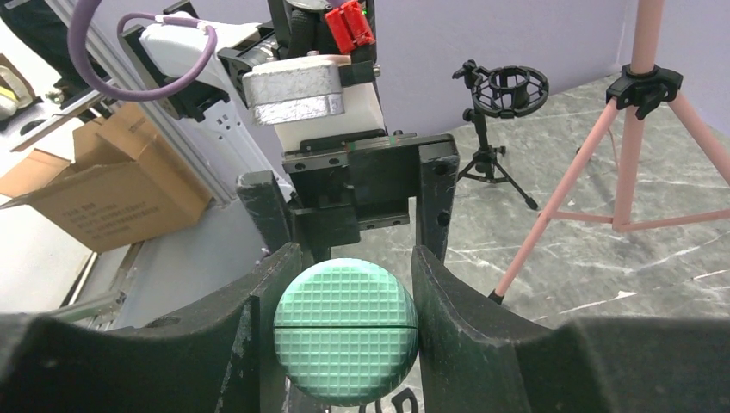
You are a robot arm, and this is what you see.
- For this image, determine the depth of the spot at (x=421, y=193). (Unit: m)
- I'd say 0.213 metres.
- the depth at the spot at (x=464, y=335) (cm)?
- Somewhere near 6.2 centimetres.
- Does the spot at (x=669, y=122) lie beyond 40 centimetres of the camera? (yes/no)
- yes
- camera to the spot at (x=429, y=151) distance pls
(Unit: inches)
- Estimated at 8.0 inches.
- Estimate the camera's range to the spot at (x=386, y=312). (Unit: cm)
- Its depth is about 10.2 centimetres.
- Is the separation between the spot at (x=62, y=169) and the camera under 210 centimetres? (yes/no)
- yes
